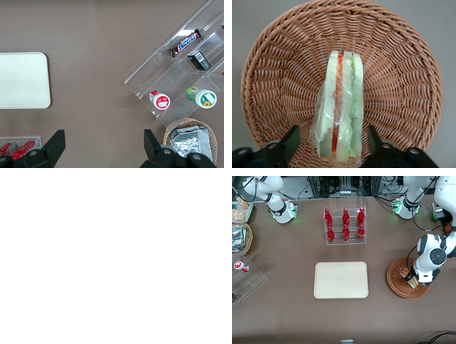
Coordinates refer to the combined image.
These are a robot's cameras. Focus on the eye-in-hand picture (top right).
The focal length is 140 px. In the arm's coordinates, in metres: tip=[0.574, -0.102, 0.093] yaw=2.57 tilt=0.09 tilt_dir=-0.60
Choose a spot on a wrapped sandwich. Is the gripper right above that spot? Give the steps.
Wrapped sandwich: pixel (340, 108)
Spot straight below the gripper: (334, 129)
Offset right in the picture ≈ 0.009 m
Offset up in the picture ≈ 0.031 m
Picture right, in the arm's axes = (cos(yaw), sin(yaw)) = (cos(2.57), sin(2.57)) = (-0.841, 0.541)
Picture up, in the arm's axes = (-sin(yaw), cos(yaw)) = (-0.541, -0.841)
Move = offset right × picture right + offset up × picture up = 0.009 × (-0.841, 0.541) + 0.031 × (-0.541, -0.841) = (-0.024, -0.021) m
Goal = tip + move = (0.574, -0.102) + (-0.024, -0.021) = (0.550, -0.123) m
Distance to move = √((-0.024)² + (-0.021)²) = 0.032 m
Lined up (within 0.02 m)? 0.032 ≥ 0.02, so no
